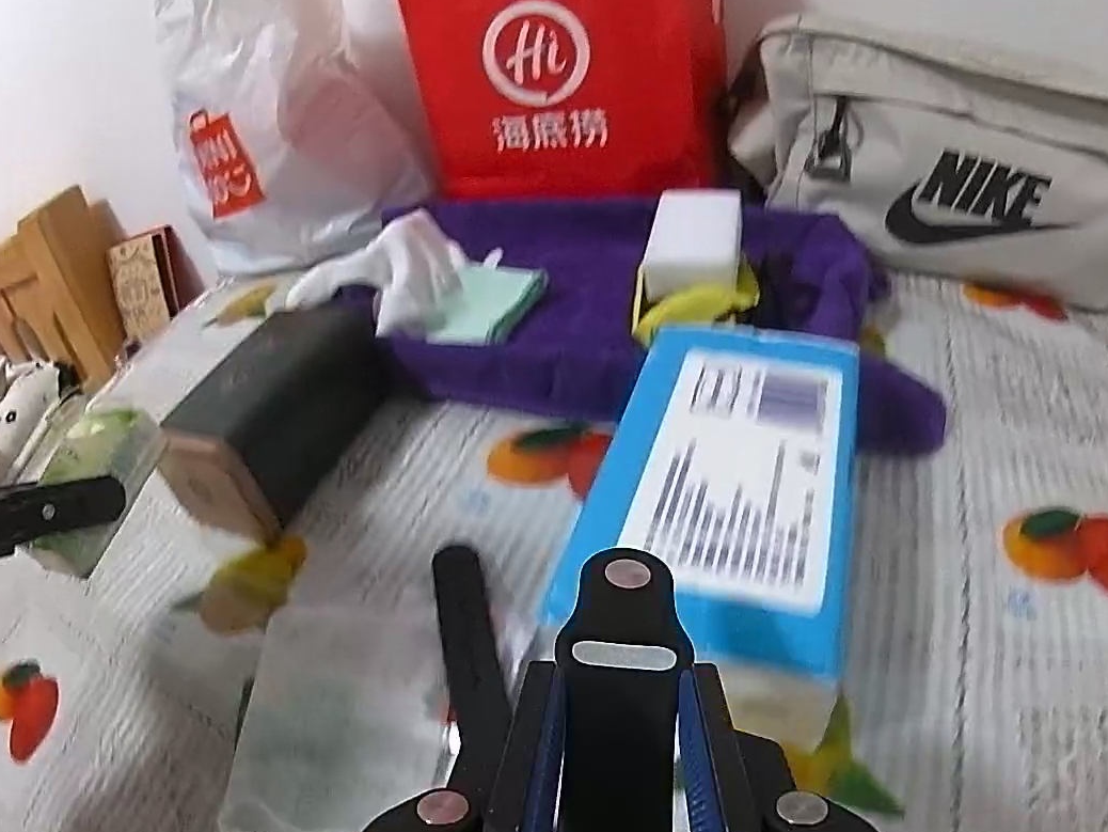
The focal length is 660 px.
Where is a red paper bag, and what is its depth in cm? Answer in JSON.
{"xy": [564, 31], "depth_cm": 37.4}
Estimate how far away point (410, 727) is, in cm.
22.5
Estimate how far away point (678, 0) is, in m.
0.34
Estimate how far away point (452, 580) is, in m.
0.26
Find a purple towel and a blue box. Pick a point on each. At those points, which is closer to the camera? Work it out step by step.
Purple towel: pixel (569, 359), depth ≈ 31.4 cm
Blue box: pixel (724, 475), depth ≈ 21.6 cm
Compare the depths: 21.6 < 31.4
Closer: blue box
